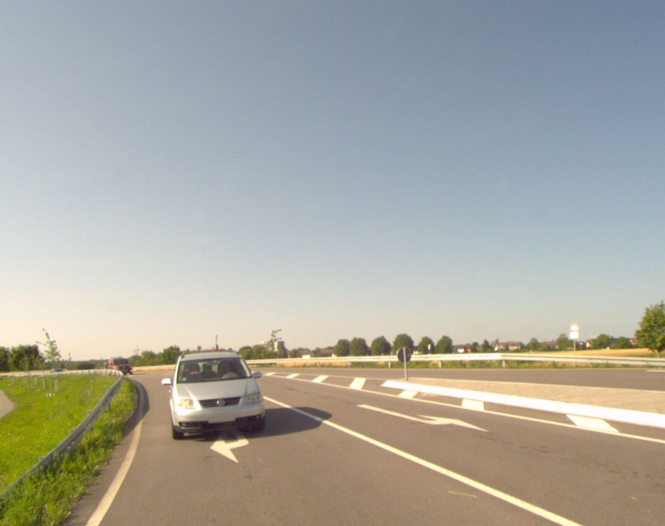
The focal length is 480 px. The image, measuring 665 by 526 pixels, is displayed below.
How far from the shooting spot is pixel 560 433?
7.63 meters

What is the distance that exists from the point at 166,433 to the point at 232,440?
229 centimetres

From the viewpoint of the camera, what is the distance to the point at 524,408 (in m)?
10.2

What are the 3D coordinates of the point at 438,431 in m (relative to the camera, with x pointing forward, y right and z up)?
(8.51, 2.02, -3.16)

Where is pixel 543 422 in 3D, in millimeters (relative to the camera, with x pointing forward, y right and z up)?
(8737, 4127, -3069)

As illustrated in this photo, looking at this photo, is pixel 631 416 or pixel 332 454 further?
pixel 631 416

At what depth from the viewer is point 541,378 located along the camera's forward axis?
56.2 feet

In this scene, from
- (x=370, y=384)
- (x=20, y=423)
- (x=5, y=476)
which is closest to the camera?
(x=5, y=476)

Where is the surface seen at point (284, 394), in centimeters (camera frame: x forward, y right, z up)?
(1698, -174, -483)

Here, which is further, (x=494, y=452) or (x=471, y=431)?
(x=471, y=431)

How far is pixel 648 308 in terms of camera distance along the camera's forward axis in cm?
3303

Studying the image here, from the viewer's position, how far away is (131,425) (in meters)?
11.7

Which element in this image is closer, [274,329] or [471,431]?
[471,431]

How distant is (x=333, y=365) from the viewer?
3363 centimetres

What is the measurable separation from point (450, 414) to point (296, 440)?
3.83 metres

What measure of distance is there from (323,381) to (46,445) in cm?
1338

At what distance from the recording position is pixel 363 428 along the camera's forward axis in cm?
930

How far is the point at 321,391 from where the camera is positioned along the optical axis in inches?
673

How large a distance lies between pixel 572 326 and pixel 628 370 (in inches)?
601

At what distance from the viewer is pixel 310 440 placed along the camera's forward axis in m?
8.38

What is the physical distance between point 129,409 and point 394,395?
845 cm

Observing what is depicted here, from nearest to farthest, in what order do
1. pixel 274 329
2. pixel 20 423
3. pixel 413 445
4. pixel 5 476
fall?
1. pixel 5 476
2. pixel 413 445
3. pixel 20 423
4. pixel 274 329

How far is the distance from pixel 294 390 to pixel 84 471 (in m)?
11.8
